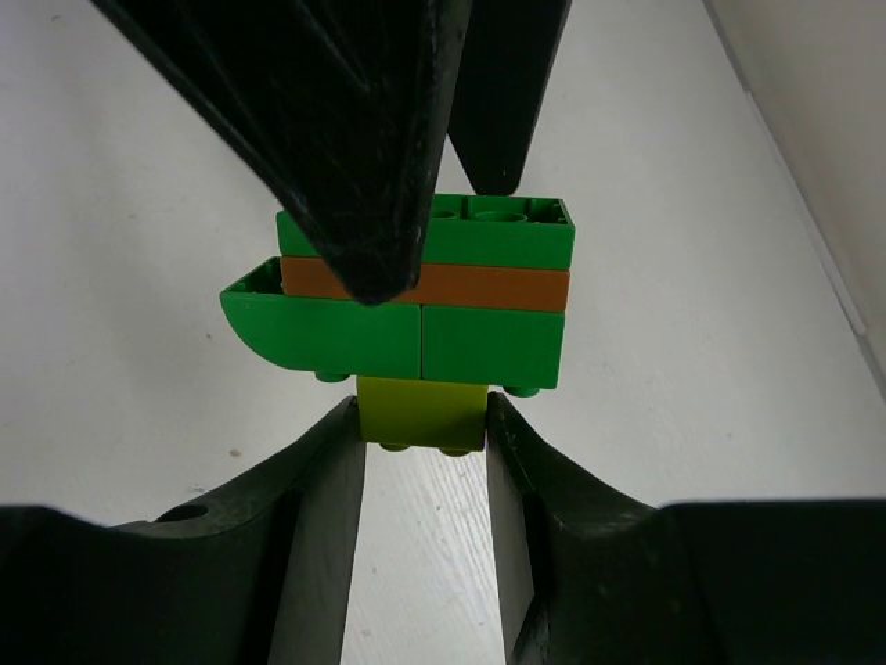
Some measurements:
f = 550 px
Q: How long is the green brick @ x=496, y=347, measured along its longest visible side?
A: 31 millimeters
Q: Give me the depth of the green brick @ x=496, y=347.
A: 124 millimeters
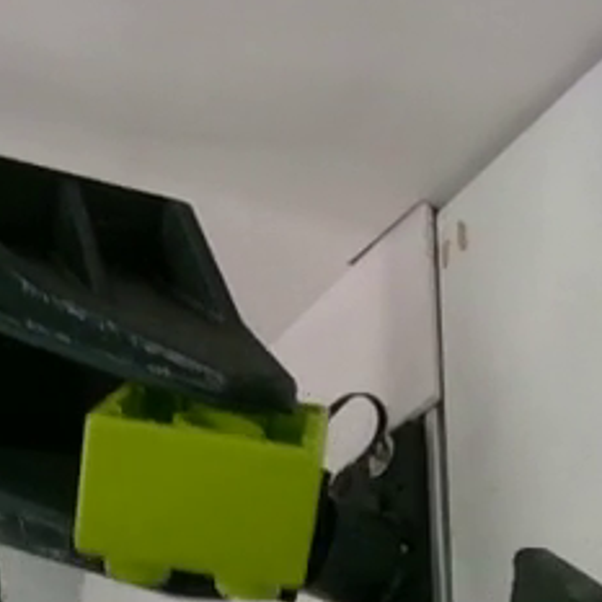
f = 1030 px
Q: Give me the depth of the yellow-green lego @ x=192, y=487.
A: 143 millimeters
